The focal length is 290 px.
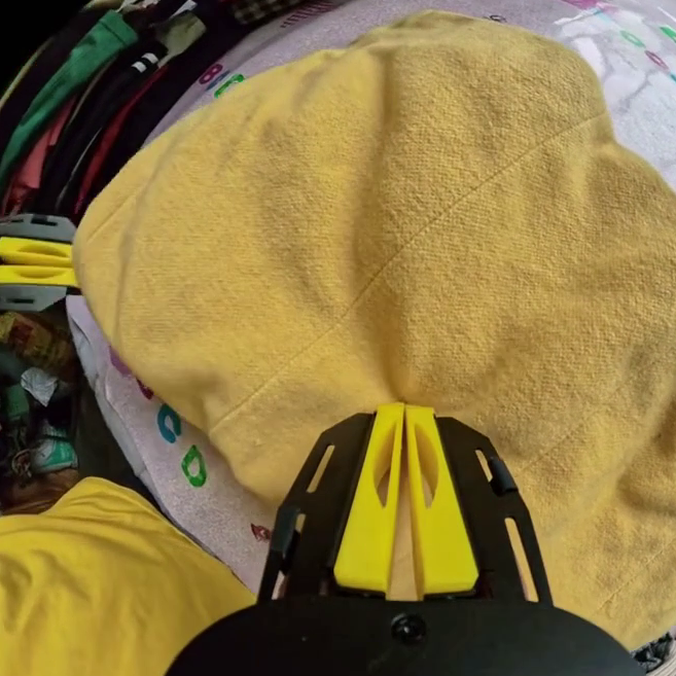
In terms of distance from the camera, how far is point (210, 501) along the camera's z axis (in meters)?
0.299

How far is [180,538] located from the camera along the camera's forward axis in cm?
28.1

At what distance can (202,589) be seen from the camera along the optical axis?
229 mm

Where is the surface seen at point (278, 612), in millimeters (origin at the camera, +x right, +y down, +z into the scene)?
(-15, 51, 39)

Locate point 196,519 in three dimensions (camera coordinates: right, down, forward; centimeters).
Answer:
(-19.8, 21.7, 30.7)

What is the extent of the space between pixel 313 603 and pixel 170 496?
1.278ft

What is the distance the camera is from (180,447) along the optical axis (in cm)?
31.6

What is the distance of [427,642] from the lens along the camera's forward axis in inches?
1.14

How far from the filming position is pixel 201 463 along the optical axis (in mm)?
303

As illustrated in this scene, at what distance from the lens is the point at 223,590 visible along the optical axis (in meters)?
0.251

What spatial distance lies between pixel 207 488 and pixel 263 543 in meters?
0.094

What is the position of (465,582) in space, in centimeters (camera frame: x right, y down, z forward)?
(2.6, 5.3, 4.3)

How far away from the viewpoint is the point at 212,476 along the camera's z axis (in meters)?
0.297

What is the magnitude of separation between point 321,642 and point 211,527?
0.364m

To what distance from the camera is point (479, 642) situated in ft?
0.086
